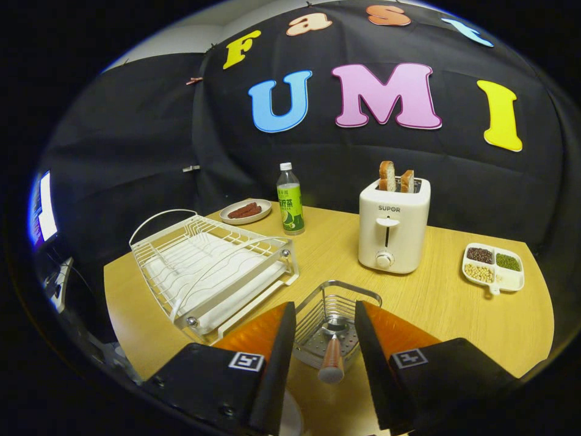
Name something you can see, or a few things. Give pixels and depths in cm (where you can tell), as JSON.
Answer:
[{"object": "small wire basket", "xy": [351, 287]}, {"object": "wooden table", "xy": [467, 316], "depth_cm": 17.5}, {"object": "white toaster", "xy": [393, 234], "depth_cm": 29.0}, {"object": "spoon", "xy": [332, 359]}, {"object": "white dish rack", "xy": [210, 267], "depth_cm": 42.6}, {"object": "green bottle", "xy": [290, 201], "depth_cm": 51.1}]

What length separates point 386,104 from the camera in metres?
0.48

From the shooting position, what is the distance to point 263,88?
0.70 metres

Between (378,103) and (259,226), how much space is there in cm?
60.2

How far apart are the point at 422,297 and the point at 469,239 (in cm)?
29.9

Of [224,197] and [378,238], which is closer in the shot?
[378,238]

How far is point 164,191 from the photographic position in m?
0.98

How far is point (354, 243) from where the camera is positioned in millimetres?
470

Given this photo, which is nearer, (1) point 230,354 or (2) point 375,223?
(1) point 230,354

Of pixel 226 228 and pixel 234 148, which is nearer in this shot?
pixel 226 228

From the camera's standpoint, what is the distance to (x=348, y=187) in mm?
685

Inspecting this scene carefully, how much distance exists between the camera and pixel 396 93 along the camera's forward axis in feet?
1.46

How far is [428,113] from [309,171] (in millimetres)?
496

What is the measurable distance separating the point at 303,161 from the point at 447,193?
1.761 ft

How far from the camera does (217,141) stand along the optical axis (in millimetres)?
1007

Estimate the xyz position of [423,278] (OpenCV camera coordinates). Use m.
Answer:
(0.243, 0.130, 0.295)

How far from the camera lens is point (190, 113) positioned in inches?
38.07

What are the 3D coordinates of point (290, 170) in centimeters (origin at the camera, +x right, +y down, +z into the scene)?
(-0.2, -14.0, 49.9)
